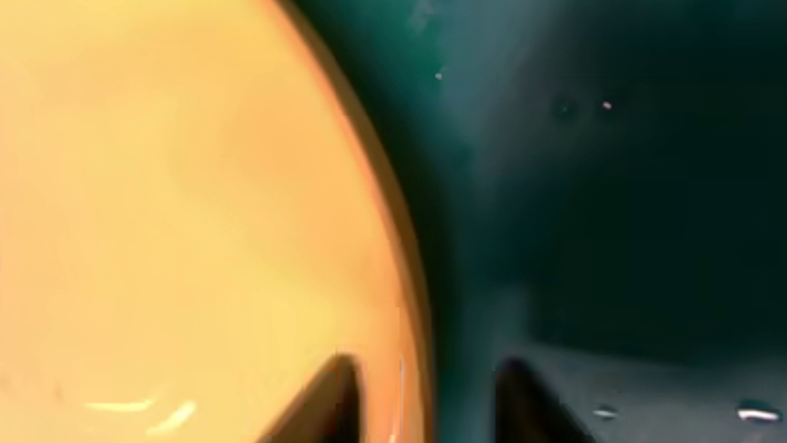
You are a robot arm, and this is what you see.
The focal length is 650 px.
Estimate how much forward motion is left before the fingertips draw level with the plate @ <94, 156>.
46mm

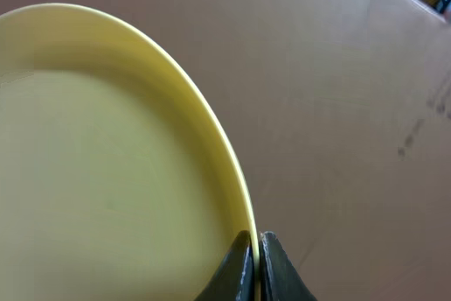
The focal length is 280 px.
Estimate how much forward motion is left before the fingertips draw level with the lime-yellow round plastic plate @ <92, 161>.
52mm

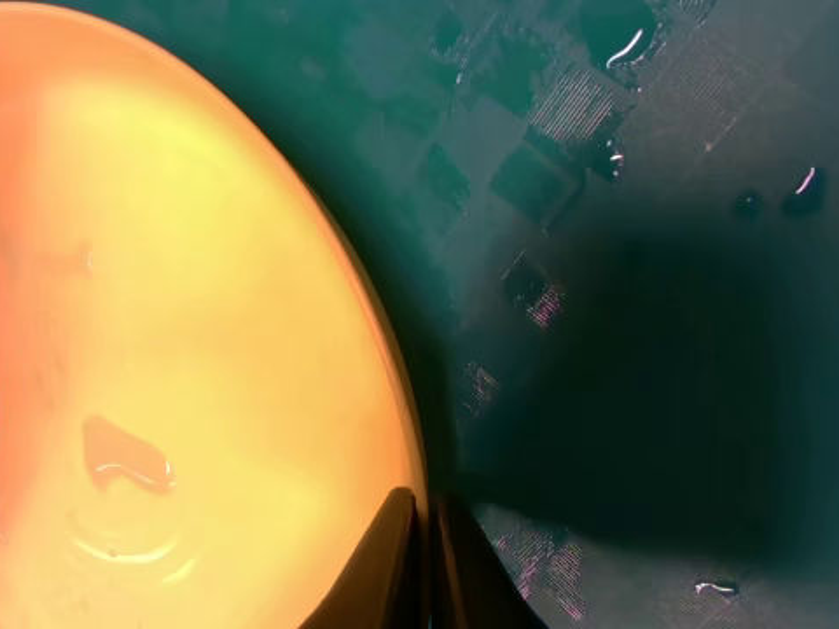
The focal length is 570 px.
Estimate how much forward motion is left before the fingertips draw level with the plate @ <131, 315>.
40mm

